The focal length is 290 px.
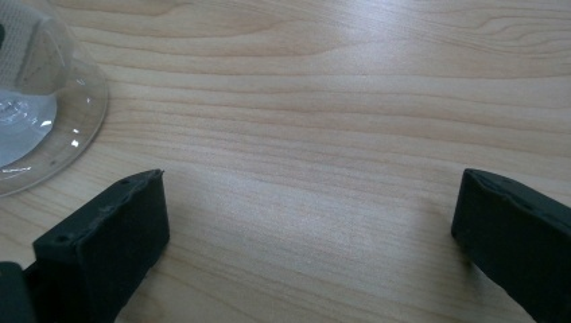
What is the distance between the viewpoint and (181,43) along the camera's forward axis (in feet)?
0.445

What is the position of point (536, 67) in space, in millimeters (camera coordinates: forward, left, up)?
(129, -111, 41)

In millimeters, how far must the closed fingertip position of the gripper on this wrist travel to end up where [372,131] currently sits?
31

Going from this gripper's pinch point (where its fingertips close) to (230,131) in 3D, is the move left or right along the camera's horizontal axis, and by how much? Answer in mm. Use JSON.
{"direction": "left", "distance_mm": 30}

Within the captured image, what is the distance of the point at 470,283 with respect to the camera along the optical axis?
0.289 ft

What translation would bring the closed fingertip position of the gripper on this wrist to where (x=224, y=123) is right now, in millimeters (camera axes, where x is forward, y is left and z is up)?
(3, 33, 22)

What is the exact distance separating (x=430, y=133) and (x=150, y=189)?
0.100m

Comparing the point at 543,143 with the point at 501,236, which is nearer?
the point at 501,236

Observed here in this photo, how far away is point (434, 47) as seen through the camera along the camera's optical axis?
13.4cm

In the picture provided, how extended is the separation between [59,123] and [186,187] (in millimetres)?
59

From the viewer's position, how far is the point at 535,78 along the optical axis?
12.6cm

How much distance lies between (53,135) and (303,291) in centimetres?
10.8

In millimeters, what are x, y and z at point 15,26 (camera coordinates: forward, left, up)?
(85, 79, 39)

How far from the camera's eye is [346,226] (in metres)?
0.096

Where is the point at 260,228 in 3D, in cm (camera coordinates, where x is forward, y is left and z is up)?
(9.6, 0.8, -2.2)

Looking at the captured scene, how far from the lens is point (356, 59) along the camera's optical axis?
0.428 ft

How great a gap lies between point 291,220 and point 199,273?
3.3cm

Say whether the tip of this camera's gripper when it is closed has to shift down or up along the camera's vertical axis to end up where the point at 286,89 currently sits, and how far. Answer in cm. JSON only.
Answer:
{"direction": "up", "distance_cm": 3.7}

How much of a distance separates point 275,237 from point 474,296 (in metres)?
0.062

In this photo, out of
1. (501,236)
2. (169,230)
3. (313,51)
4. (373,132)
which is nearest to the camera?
(501,236)

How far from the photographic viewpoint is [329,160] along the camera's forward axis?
4.23 inches

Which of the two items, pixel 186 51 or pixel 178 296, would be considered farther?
pixel 186 51

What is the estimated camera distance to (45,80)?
0.324 feet

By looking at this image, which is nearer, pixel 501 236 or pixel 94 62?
pixel 501 236

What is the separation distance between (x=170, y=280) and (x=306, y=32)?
118mm

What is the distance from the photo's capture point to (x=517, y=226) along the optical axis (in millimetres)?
63

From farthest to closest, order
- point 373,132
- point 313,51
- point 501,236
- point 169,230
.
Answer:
point 313,51, point 373,132, point 169,230, point 501,236
